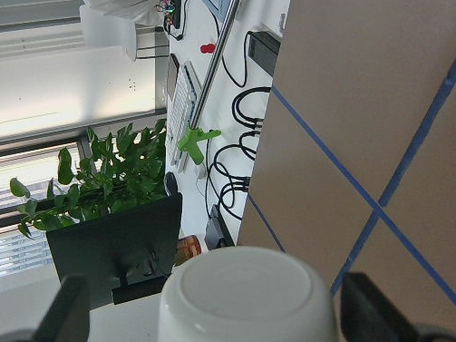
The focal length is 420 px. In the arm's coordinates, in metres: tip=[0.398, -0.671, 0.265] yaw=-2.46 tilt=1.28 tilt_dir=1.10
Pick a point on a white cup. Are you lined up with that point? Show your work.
White cup: pixel (236, 297)
Spot straight below the gripper: (211, 283)
Gap right in the image ~ 0.008 m
Gap up in the image ~ -0.001 m
Image right, in the arm's axes = (cos(yaw), sin(yaw)) = (cos(-2.46), sin(-2.46)) = (-0.777, -0.630)
Image up, in the arm's axes = (-sin(yaw), cos(yaw)) = (0.630, -0.777)
Move = gap right * image right + gap up * image up = 0.008 * (-0.777, -0.630) + (-0.001) * (0.630, -0.777) = (-0.007, -0.004) m
Goal = tip + move = (0.398, -0.671) + (-0.007, -0.004) = (0.391, -0.675) m
Length of the move = sqrt((-0.007)**2 + (-0.004)**2) = 0.008 m
Lined up (within 0.02 m)? 0.008 < 0.02, so yes
